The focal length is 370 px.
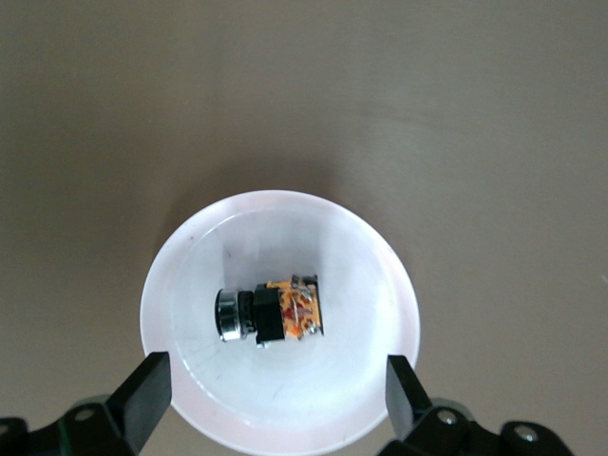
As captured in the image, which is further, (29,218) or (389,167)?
(29,218)

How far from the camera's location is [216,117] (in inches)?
9.49

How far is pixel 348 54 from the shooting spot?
0.754 feet

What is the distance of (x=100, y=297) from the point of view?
0.266 meters

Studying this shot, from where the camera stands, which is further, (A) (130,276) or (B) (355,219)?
(A) (130,276)

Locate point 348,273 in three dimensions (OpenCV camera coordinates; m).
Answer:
(0.028, 0.029, 0.247)

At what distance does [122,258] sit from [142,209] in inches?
1.56

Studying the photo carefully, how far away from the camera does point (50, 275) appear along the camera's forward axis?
0.871 feet

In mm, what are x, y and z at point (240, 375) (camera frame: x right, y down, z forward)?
(-47, 106, 265)

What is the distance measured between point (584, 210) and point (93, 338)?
352 millimetres

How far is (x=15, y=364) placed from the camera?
278mm

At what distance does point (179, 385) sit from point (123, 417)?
6.35 inches

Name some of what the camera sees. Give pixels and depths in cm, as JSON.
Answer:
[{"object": "plate", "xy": [285, 233], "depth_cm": 24.7}, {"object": "switch", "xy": [281, 313], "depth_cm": 22.7}]

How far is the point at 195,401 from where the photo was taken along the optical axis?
0.263 metres

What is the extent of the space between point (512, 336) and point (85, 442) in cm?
25.3

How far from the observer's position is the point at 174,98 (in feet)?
0.791

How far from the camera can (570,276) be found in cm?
24.1
